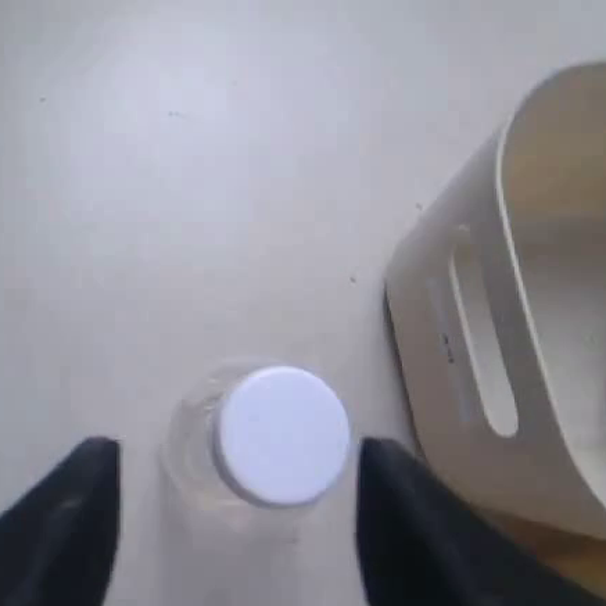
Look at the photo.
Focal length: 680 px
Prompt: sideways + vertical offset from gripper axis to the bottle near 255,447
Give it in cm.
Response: 0.4 cm right; 2.8 cm down

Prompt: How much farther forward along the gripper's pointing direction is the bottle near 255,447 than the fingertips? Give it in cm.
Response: approx. 5.6 cm

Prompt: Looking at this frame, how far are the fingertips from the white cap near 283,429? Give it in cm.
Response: approx. 6.6 cm

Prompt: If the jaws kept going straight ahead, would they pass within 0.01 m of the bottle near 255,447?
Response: nope

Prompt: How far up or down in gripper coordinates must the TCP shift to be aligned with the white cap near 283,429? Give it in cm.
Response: 2.5 cm down

